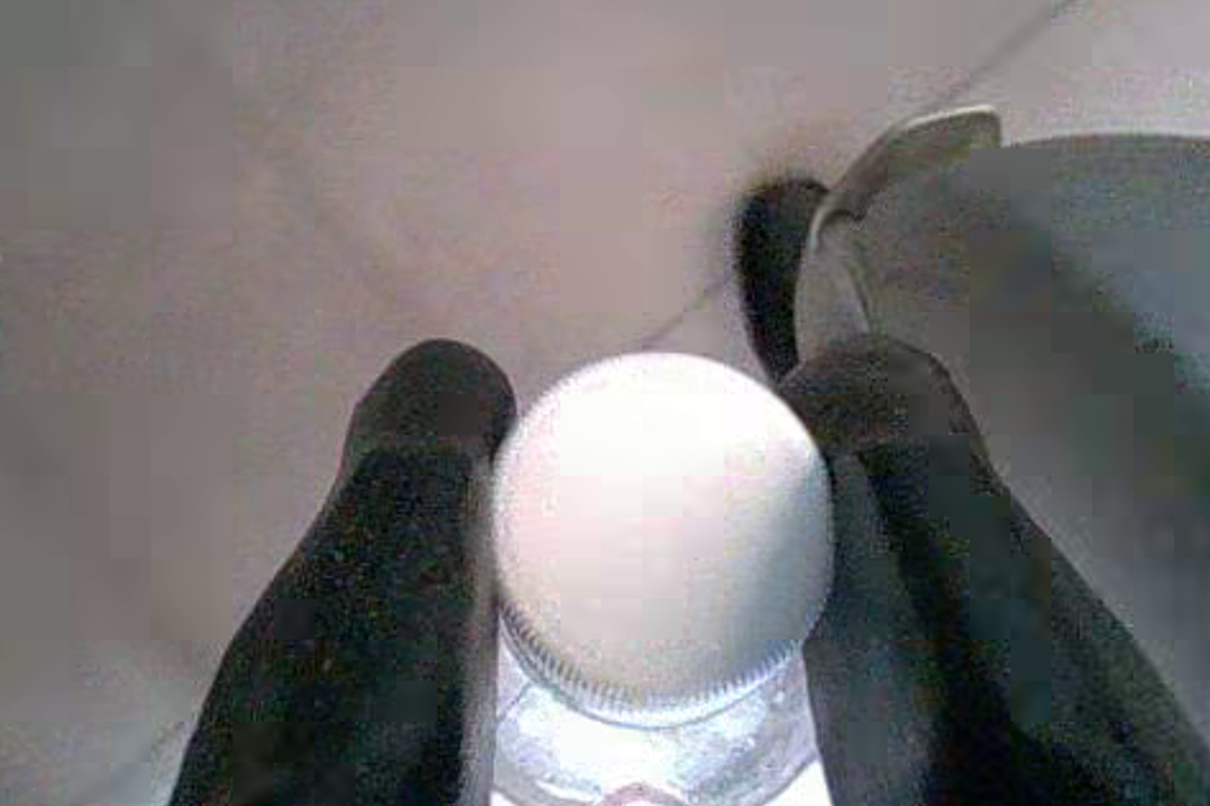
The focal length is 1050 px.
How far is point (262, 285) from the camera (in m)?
0.618
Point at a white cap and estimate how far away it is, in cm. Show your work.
Location: (658, 495)
Opposite edges: (663, 354), (663, 722)
Size in the image = 722 − 354 = 368 px
Physical size ≈ 2.9 cm
Depth = focal length × physical size / size in the image = 1050 × 2.9 / 368 = 8.3 cm
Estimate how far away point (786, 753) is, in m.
0.098
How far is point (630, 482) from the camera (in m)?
0.082
